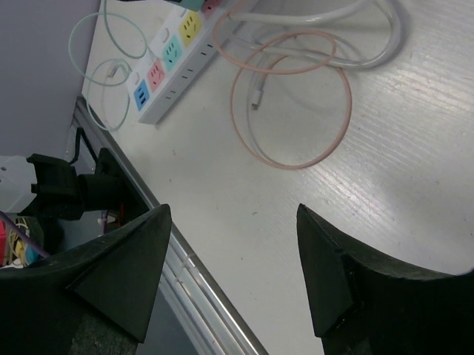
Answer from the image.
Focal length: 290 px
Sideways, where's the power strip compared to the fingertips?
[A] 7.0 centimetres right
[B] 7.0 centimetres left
B
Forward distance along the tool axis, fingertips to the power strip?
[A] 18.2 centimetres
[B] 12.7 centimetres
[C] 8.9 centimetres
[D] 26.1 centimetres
D
